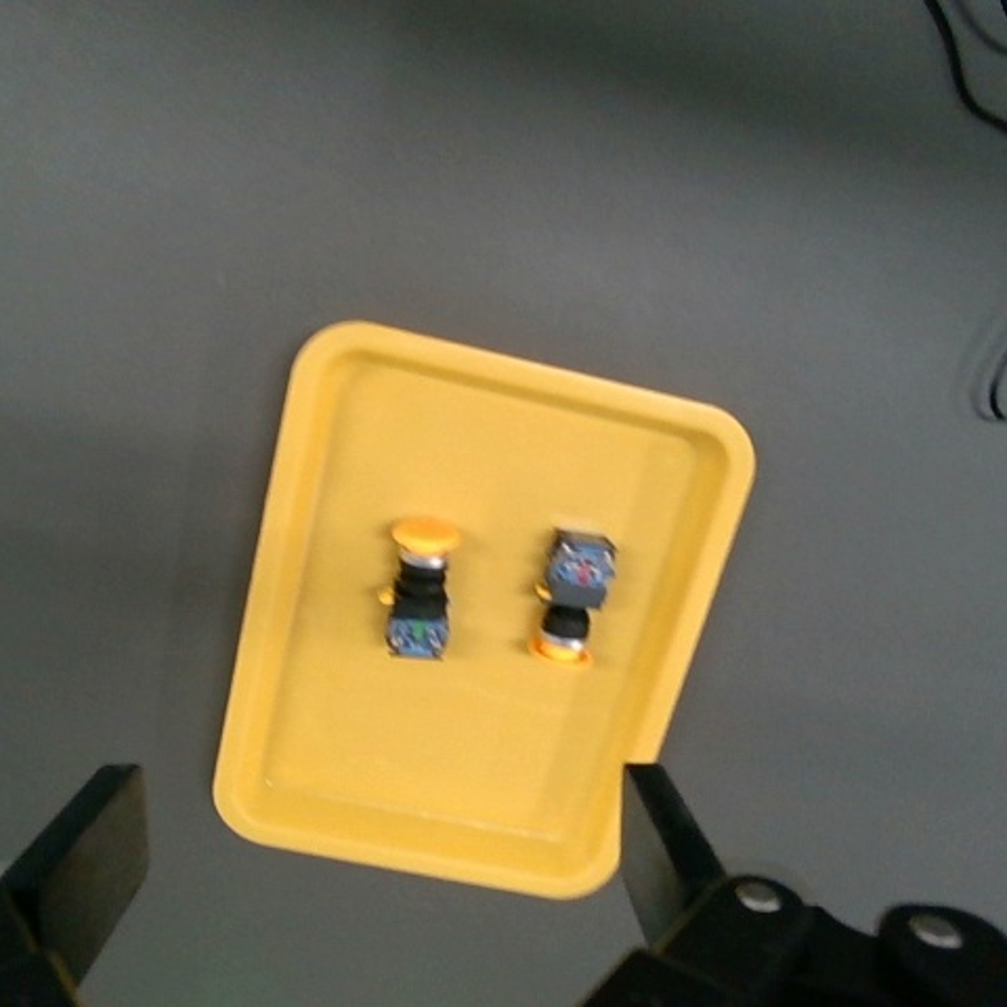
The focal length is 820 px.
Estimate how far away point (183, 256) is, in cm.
45.2
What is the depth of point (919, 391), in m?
0.47
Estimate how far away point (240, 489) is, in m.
0.49
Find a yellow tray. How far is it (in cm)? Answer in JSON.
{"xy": [464, 766], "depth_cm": 53.4}
